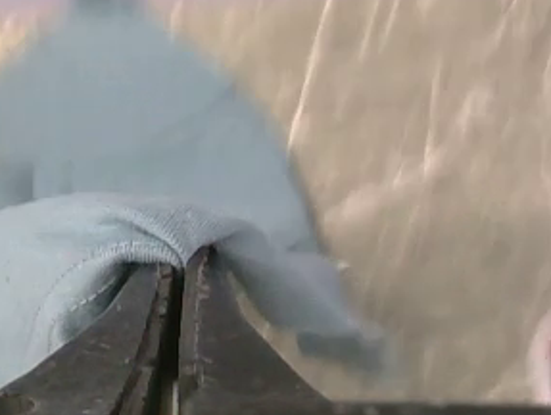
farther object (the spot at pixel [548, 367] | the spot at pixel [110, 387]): the spot at pixel [548, 367]
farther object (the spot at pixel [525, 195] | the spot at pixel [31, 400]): the spot at pixel [525, 195]
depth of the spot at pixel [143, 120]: 68.8 cm
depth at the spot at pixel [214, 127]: 67.6 cm
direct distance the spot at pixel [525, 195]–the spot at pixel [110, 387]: 58.2 cm
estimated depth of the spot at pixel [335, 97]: 67.6 cm
